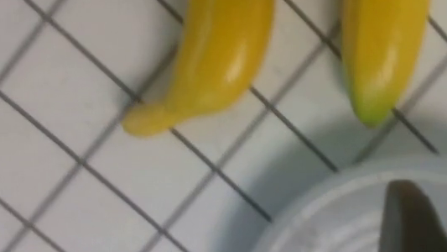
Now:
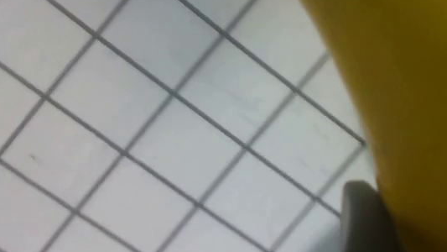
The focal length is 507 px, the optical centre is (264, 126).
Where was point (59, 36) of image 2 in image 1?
out of view
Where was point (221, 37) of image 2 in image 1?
out of view
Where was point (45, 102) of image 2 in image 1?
out of view
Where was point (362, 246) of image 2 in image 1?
on the gripper
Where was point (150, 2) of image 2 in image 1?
out of view
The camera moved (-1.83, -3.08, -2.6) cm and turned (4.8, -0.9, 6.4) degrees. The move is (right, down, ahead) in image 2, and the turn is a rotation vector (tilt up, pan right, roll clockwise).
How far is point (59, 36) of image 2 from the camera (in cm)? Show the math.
In image 1: out of view, so can't triangulate
Estimated depth ≈ 25.3 cm
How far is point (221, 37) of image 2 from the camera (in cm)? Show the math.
In image 1: out of view, so can't triangulate
Estimated depth ≈ 25.6 cm
